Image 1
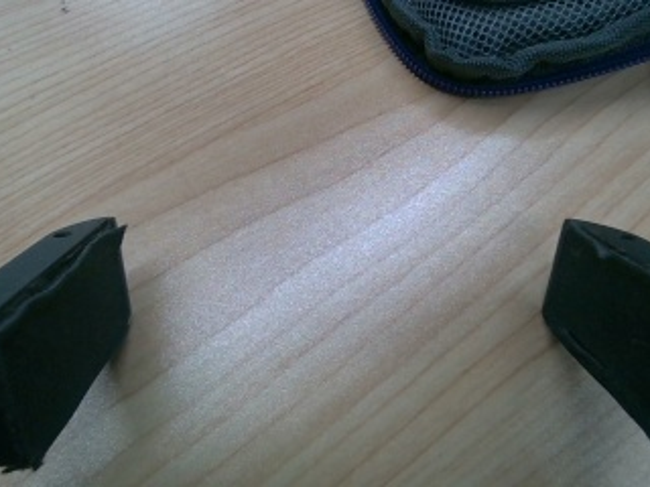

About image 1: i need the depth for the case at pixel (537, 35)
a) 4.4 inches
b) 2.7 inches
a
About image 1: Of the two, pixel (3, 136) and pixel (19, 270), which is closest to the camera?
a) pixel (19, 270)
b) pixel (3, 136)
a
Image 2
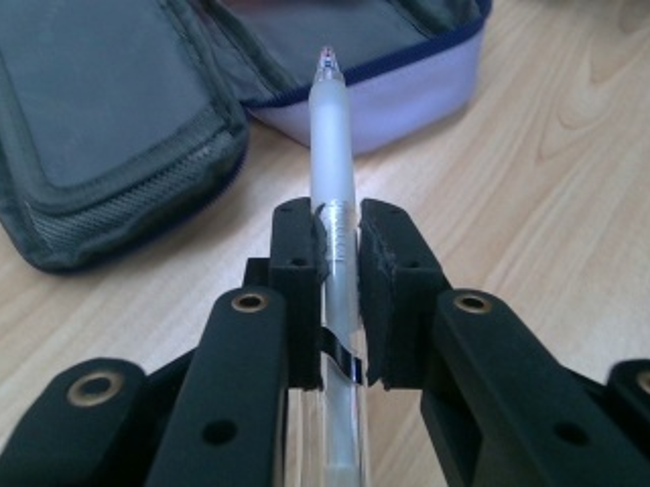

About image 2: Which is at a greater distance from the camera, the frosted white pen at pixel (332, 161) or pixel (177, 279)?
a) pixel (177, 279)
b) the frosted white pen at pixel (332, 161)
a
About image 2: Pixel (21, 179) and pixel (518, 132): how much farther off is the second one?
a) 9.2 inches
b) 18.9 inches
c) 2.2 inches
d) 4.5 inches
c
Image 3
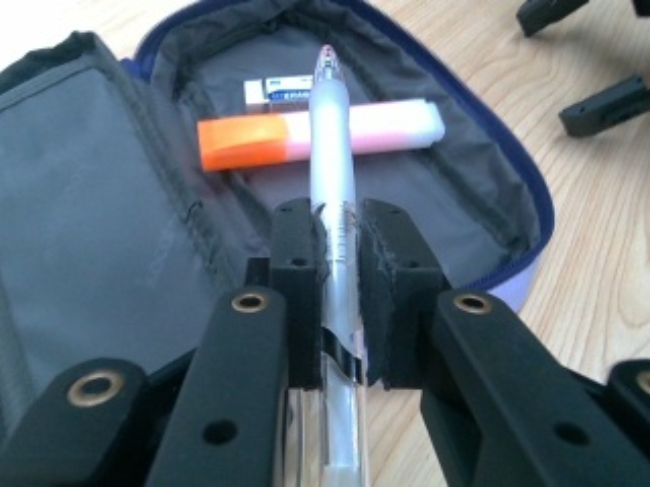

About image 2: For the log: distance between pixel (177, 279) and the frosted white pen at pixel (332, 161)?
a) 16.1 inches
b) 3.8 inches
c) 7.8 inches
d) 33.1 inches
b
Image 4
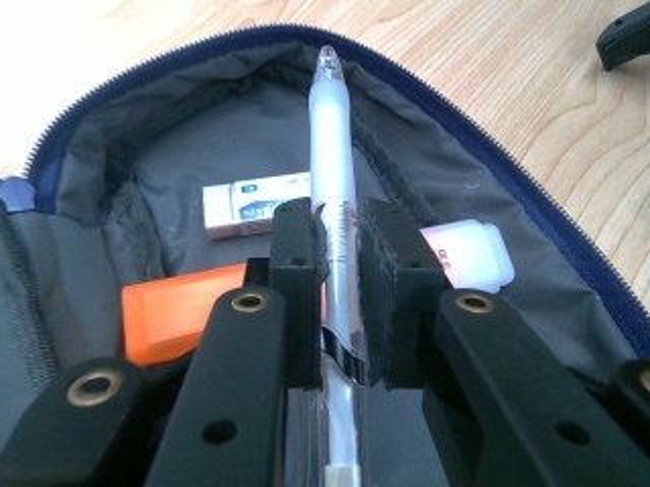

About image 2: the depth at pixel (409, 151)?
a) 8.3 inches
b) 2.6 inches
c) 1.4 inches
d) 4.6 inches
a
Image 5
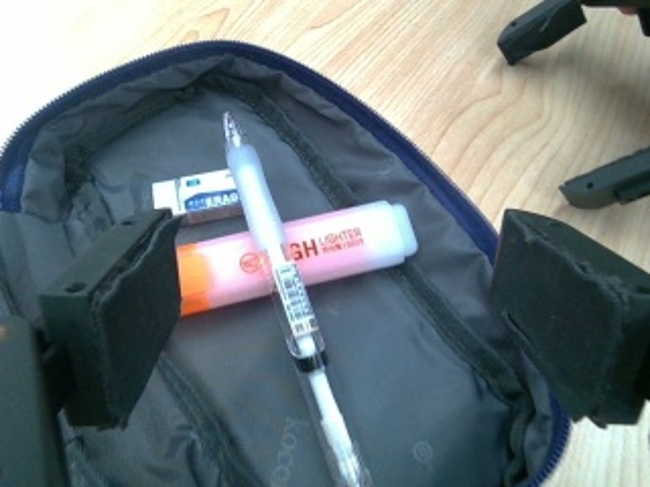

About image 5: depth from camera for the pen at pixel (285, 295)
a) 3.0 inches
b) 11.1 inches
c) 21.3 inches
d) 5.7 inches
d
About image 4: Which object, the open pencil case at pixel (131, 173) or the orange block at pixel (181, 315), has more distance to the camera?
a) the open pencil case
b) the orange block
a
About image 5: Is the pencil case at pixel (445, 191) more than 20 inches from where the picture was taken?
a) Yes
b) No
b
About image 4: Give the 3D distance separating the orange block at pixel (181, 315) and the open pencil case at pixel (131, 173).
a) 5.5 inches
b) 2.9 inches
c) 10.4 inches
b
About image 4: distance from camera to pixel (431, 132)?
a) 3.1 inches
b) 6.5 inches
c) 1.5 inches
b
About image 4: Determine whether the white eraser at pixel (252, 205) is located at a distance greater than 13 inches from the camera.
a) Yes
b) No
b
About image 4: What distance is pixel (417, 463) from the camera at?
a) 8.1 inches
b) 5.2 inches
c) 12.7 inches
b
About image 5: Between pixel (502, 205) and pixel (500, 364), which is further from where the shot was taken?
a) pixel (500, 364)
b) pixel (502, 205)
b
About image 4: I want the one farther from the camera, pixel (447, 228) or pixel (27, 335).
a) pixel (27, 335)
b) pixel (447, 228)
b
